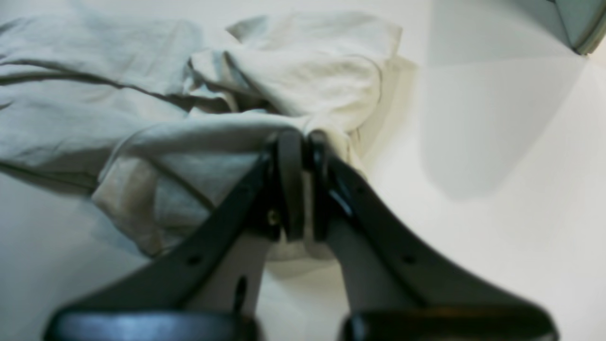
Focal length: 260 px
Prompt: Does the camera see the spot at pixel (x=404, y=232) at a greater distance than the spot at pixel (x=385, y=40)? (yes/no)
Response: no

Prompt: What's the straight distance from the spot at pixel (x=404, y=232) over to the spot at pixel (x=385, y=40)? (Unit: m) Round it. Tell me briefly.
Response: Close to 0.18 metres.

